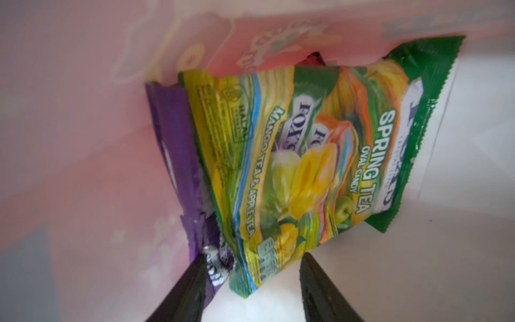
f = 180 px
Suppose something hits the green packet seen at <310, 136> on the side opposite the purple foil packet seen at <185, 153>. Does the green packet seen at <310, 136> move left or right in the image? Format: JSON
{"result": "left"}
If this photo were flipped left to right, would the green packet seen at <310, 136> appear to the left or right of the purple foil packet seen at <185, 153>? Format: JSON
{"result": "left"}
